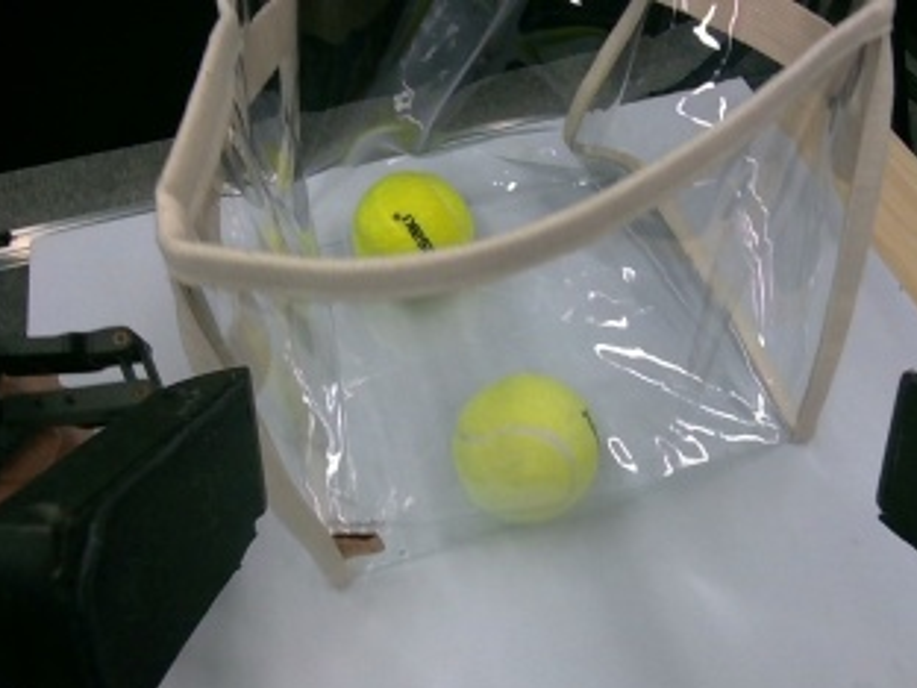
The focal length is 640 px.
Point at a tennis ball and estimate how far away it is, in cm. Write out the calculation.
Position in the image: (524, 439)
Edge pixels: (503, 382), (549, 518)
Apparent size = sqrt((549 - 503)**2 + (518 - 382)**2) = 144 px
Physical size ~ 6.5 cm
Distance from the camera = focal length * physical size / apparent size = 640 * 6.5 / 144 = 28.9 cm
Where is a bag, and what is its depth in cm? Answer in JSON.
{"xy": [653, 136], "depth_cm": 44.1}
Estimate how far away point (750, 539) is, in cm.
30.6
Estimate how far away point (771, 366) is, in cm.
35.2
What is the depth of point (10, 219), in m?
1.294
